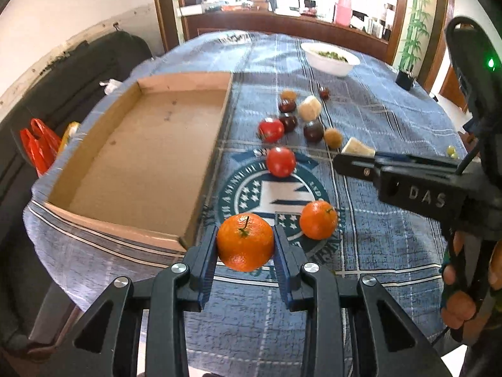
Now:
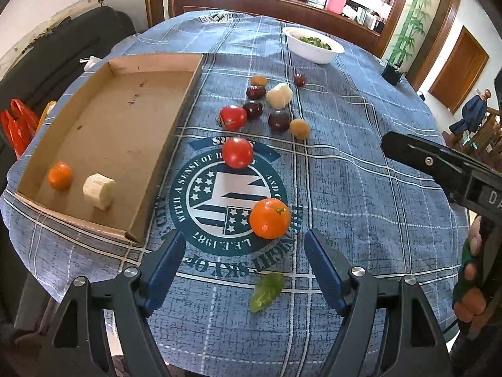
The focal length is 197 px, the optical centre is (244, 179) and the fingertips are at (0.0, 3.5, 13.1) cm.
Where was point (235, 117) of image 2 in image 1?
[274, 129]
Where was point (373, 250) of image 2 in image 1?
[410, 244]
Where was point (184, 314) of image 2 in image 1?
[239, 320]
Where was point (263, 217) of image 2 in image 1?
[313, 218]
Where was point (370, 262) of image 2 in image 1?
[409, 255]
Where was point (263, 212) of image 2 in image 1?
[313, 214]
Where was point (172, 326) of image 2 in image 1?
[226, 334]
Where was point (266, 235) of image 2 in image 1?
[317, 236]
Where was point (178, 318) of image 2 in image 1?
[233, 324]
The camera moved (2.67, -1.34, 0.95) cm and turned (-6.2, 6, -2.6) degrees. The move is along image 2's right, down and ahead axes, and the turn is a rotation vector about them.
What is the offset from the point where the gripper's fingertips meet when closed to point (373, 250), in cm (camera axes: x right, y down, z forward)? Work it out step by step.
In image 1: (410, 244)
Lens distortion: too large to triangulate
Depth by eye ~ 16.8 cm
Right of the camera ~ 13.9 cm
Down from the camera ~ 7.6 cm
From the fingertips = (right, down, depth) - fingertips = (13.9, 7.6, 16.8) - (0.0, 3.5, 13.1) = (13.9, 4.1, 3.7) cm
If I closed now, would that point be between the fingertips? no
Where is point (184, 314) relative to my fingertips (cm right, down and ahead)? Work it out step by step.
In image 1: (239, 320)
Lens distortion: too large to triangulate
Depth by eye ~ 12.9 cm
Right of the camera ~ -4.9 cm
Down from the camera ~ 11.1 cm
From the fingertips = (right, down, depth) - fingertips = (-4.9, 11.1, 12.9) - (0.0, 3.5, 13.1) = (-4.9, 7.6, -0.2) cm
If I closed now, would that point be between the fingertips? no
